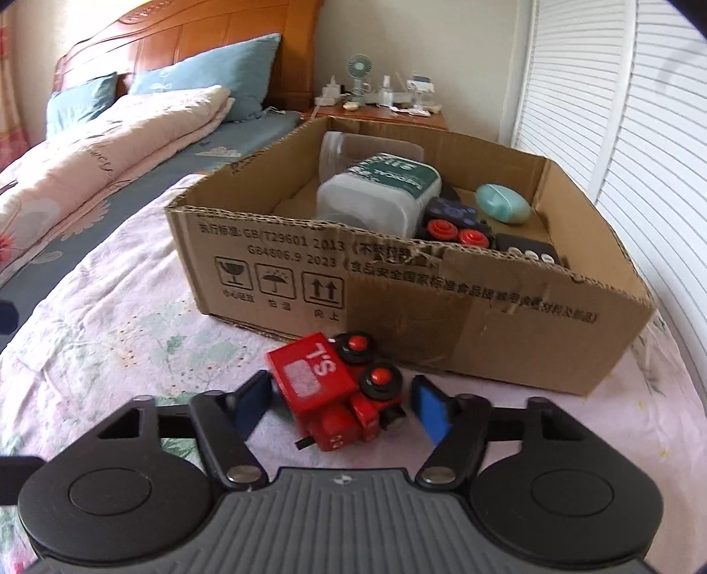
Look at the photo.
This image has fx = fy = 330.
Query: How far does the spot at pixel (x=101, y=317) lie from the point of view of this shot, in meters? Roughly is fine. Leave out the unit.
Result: 0.19
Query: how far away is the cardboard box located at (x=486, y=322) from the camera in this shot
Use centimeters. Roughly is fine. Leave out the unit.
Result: 14
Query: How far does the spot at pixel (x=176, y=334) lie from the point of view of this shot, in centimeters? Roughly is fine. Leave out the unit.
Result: 19
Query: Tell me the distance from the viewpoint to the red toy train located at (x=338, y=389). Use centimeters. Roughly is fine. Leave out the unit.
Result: 12
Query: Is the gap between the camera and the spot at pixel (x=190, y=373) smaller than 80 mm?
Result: no
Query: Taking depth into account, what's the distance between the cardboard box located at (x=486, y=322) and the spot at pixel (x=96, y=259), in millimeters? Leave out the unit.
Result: 318
